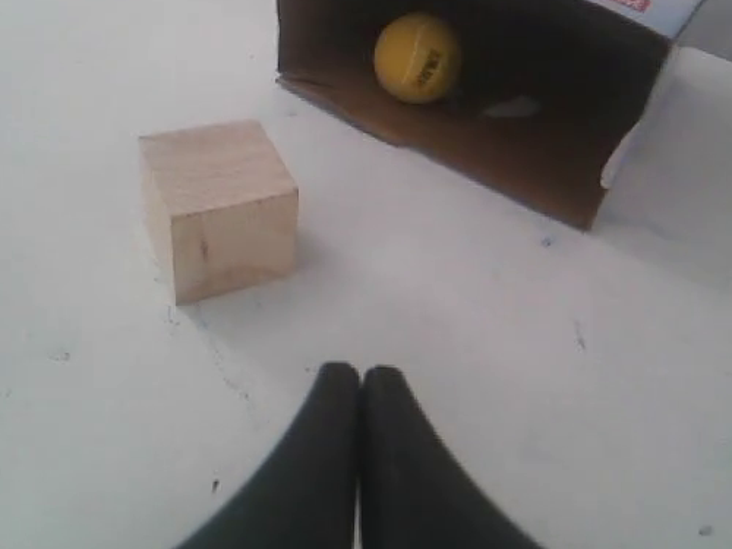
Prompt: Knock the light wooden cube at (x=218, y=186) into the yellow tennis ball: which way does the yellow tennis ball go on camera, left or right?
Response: right

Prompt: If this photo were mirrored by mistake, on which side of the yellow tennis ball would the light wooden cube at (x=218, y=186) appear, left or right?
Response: right

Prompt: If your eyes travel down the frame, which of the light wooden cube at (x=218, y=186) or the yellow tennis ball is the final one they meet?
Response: the light wooden cube

